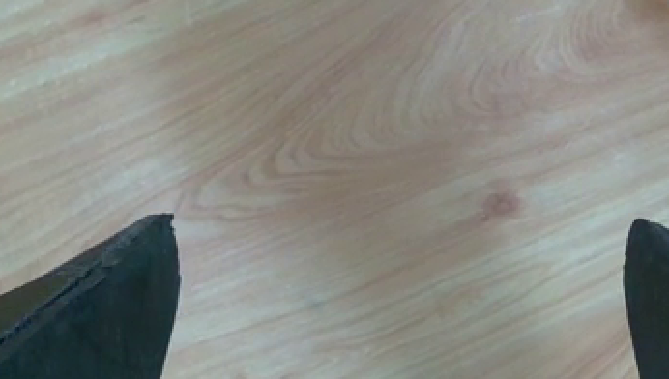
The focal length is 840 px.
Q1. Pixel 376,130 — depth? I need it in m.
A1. It's roughly 0.345 metres from the lens.

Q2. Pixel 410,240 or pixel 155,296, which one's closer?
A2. That's pixel 155,296.

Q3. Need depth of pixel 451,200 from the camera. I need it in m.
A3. I'd estimate 0.354 metres.

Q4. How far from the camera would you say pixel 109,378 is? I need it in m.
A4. 0.118 metres.

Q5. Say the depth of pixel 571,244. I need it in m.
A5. Looks like 0.363 metres.

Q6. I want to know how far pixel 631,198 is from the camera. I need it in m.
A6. 0.361 metres from the camera.

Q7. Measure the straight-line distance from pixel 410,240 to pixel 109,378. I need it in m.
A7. Best guess: 0.245 metres.

